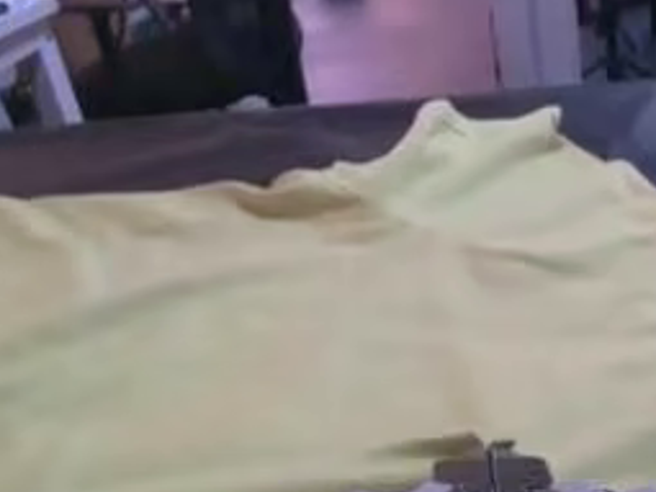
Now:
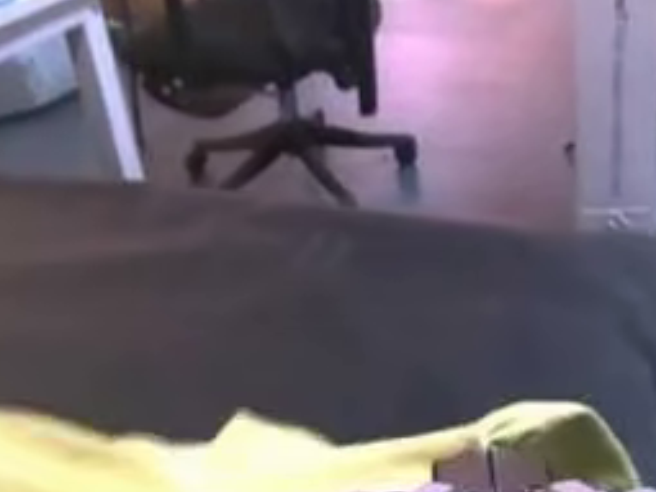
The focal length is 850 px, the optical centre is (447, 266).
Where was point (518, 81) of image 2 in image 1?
[438, 91]
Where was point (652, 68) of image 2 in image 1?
[564, 29]
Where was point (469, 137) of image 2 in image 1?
hidden
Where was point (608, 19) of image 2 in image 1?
out of view
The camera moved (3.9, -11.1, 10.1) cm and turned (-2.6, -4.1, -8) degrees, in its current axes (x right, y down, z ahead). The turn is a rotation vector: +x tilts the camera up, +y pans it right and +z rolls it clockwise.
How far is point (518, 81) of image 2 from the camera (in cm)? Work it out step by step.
Match in image 1: (438, 91)
Lens distortion: small
With the camera's turn undone = (438, 91) rotated by (2.6, 4.1, 8) degrees = (526, 55)
Parallax in y = 55 - 81 = -26 px
Pixels from centre = 55 - 266 = -211 px
Depth = (focal length · move down - pixels from centre · move ahead) / parallax = (850 · (-11.1) - (-211) · 10.1) / (-26) = (-9435 - (-2131.1)) / (-26) = -7303.9 / (-26) = 280.9 cm
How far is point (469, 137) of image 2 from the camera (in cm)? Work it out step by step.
Match in image 1: hidden, so can't triangulate
Depth by eye ≈ 251.5 cm
